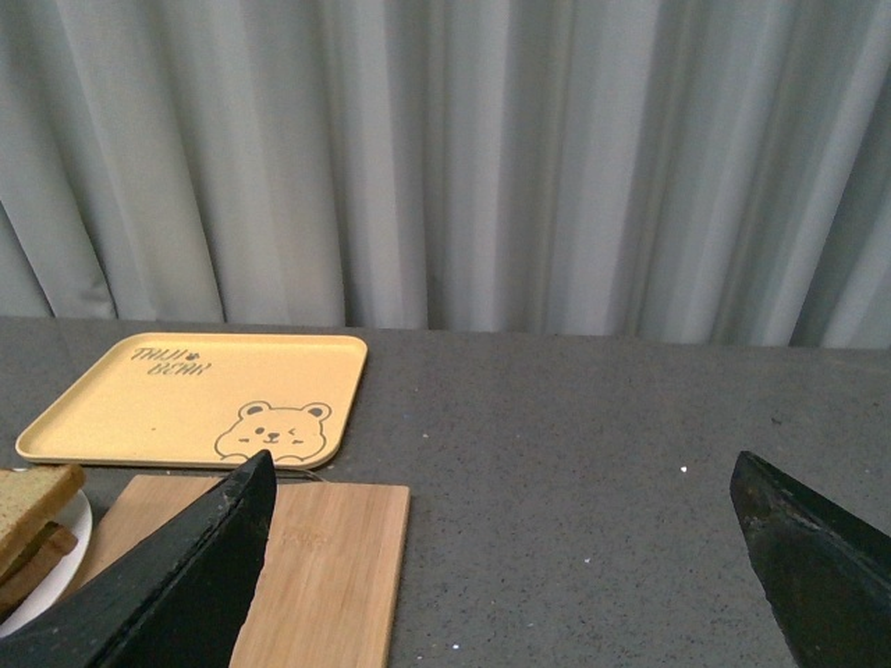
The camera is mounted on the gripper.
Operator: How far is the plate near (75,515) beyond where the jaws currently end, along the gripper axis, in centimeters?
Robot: That'd be 22.2 cm.
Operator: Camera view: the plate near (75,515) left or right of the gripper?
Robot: Easy: left.
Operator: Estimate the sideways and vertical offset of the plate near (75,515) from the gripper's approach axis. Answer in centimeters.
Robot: Move 29.4 cm left and 25.8 cm down.
